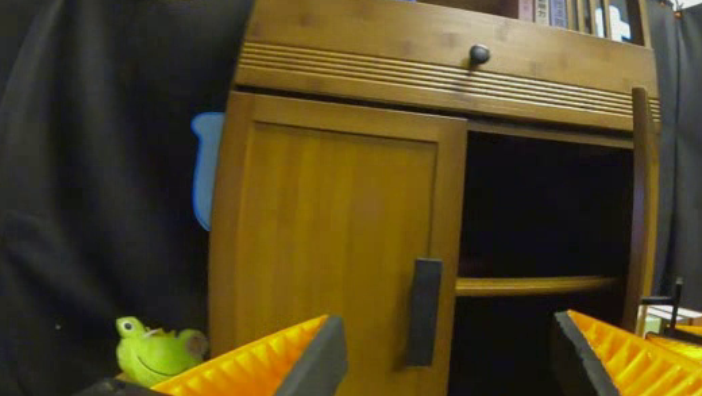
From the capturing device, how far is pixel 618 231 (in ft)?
1.856

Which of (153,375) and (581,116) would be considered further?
(153,375)

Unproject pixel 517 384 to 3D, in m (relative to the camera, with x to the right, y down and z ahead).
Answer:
(0.285, 0.417, 0.712)

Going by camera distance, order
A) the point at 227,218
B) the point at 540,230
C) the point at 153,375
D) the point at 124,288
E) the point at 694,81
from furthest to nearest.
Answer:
the point at 694,81
the point at 124,288
the point at 540,230
the point at 153,375
the point at 227,218

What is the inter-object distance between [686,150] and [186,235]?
4.629 ft

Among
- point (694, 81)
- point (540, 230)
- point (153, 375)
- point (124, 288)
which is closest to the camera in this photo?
point (153, 375)

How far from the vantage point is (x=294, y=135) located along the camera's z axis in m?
0.481

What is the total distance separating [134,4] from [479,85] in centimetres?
86.7

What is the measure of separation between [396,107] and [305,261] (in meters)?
0.227

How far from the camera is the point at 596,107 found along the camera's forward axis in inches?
19.02

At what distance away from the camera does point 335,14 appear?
0.492m

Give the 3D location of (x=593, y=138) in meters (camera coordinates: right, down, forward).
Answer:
(0.315, -0.079, 0.496)

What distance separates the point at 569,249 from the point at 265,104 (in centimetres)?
57.4

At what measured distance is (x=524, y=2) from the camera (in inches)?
28.97

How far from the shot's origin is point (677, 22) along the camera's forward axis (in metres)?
1.069

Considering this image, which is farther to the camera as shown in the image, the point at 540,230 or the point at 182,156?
the point at 182,156

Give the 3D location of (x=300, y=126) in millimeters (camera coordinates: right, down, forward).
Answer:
(-58, -89, 480)

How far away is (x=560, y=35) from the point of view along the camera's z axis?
0.490 m

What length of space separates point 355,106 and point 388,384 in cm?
38.3

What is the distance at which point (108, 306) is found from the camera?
2.847 feet

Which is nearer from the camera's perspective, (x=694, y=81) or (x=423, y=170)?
(x=423, y=170)

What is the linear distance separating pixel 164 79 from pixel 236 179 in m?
0.565

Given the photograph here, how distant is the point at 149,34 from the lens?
2.854 ft
